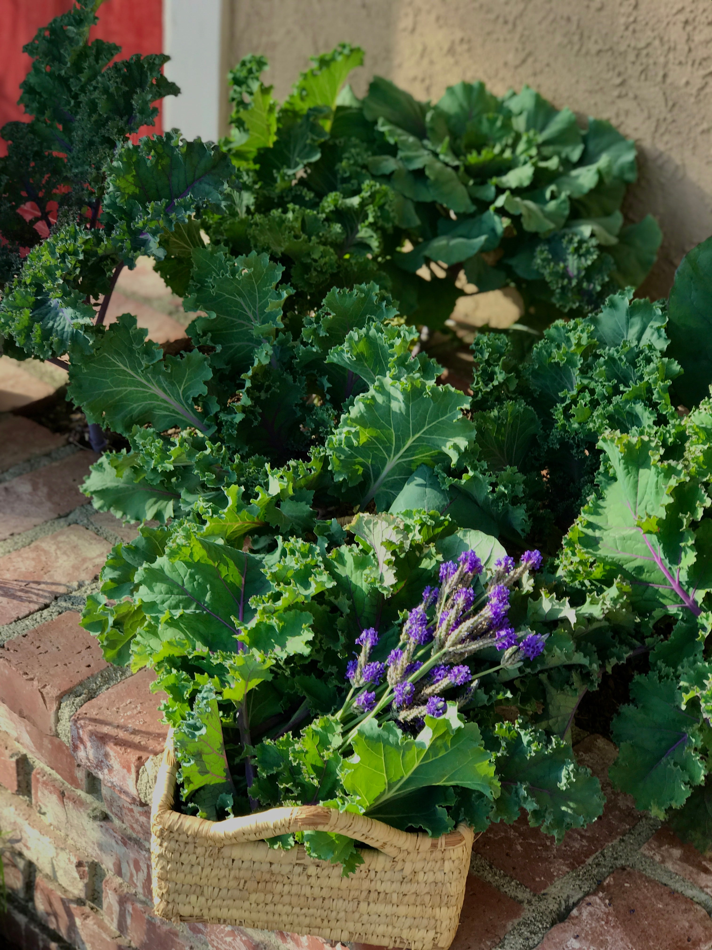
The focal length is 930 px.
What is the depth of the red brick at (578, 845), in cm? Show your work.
Endpoints: (492, 864), (616, 748)
Physical span: about 24.4 cm
Span in the image = sqrt((616 - 492)^2 + (864 - 748)^2) = 170 px
Distance = focal length * physical span / span in the image = 930 * 24.4 / 170 = 133.5 cm
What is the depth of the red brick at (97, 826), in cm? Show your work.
Endpoints: (32, 779), (150, 875)
Physical span: about 26.7 cm
Span in the image = sqrt((150 - 32)^2 + (875 - 779)^2) = 152 px
Distance = focal length * physical span / span in the image = 930 * 26.7 / 152 = 163.4 cm
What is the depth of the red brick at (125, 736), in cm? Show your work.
Endpoints: (143, 669), (143, 803)
Physical span: about 20.7 cm
Span in the image = 803 - 669 = 134 px
Distance = focal length * physical span / span in the image = 930 * 20.7 / 134 = 143.7 cm
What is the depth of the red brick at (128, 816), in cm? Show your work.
Endpoints: (101, 785), (150, 827)
Physical span: about 10.1 cm
Span in the image = sqrt((150 - 101)^2 + (827 - 785)^2) = 65 px
Distance = focal length * physical span / span in the image = 930 * 10.1 / 65 = 144.5 cm
